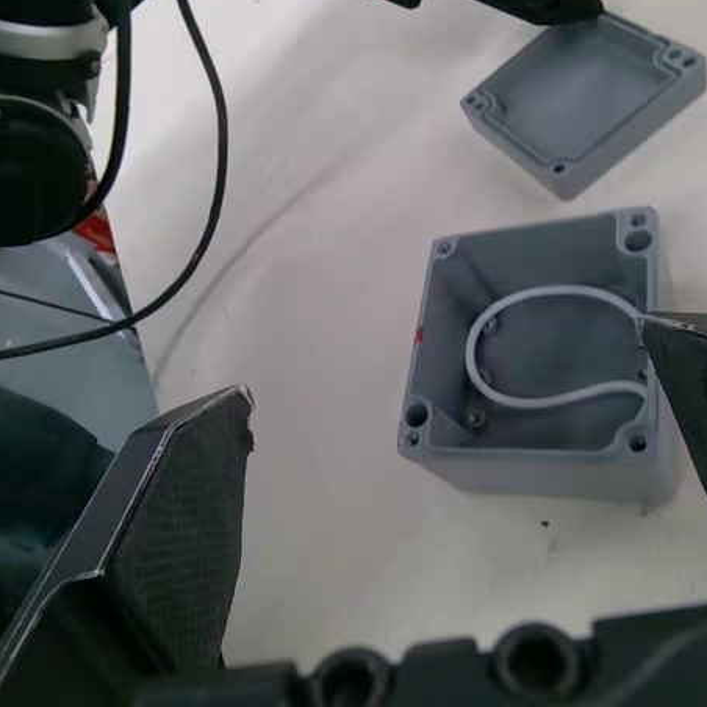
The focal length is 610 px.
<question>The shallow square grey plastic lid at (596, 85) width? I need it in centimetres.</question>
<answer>7.7 cm</answer>
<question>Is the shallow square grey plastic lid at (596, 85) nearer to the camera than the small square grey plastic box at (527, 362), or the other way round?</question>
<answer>The small square grey plastic box</answer>
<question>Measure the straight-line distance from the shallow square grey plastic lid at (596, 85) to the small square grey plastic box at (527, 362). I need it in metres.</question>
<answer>0.136 m</answer>
